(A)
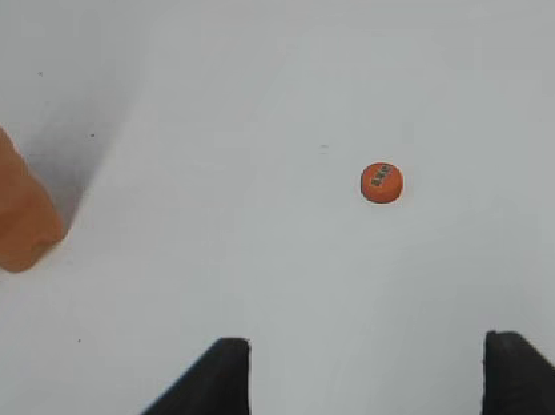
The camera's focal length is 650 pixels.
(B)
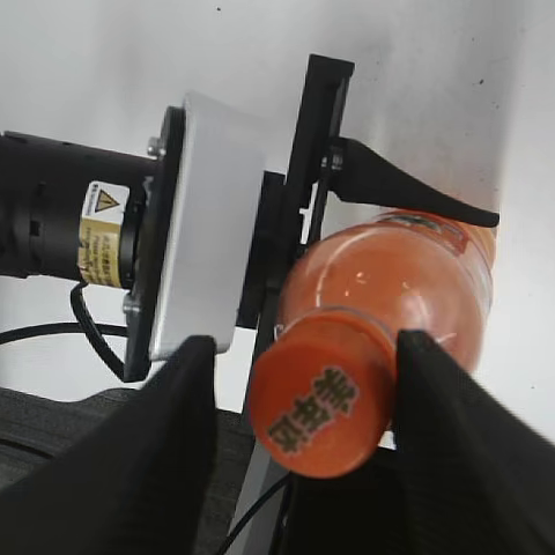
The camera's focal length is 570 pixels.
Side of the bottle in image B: right.
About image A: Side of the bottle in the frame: left.
